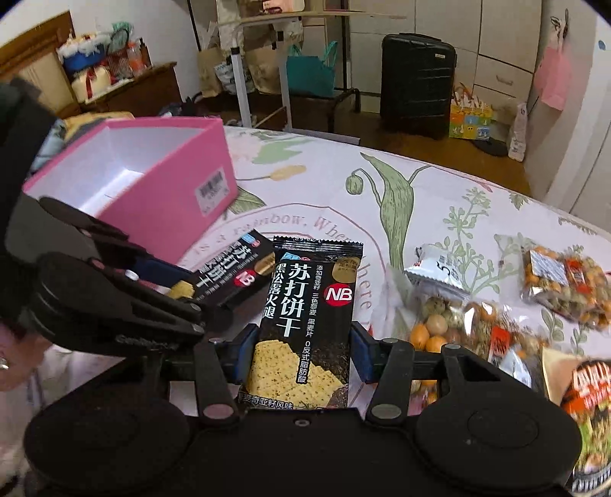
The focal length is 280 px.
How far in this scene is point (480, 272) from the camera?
0.246 meters

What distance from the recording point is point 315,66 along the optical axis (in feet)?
3.864

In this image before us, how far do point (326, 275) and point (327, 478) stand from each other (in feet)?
0.420

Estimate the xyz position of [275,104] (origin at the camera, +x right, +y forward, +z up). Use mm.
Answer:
(-142, 1405, 898)

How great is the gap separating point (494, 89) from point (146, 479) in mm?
1801

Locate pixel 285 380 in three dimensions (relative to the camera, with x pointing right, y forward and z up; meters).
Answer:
(-0.007, 0.123, -0.052)

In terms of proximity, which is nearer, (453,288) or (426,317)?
(453,288)

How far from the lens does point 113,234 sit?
0.566 feet

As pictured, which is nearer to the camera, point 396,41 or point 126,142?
point 126,142

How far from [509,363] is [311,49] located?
1839 millimetres

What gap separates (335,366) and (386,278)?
144 millimetres

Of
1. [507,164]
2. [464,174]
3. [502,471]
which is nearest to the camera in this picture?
[502,471]

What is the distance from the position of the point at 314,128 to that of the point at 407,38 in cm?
68.5

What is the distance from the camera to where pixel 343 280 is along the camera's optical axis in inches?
6.32

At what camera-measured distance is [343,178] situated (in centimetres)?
36.1

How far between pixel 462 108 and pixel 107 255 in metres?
1.637

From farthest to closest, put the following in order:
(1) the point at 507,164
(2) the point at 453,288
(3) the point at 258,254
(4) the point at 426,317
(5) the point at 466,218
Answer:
(1) the point at 507,164 > (5) the point at 466,218 > (3) the point at 258,254 > (4) the point at 426,317 > (2) the point at 453,288

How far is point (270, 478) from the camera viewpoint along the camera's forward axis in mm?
40

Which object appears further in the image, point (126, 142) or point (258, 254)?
point (126, 142)

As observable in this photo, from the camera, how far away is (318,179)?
36.3 cm

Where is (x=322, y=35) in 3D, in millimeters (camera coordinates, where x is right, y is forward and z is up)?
(126, 1264, 1354)

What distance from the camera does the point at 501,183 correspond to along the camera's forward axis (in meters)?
1.053

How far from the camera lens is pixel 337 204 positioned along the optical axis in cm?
32.7
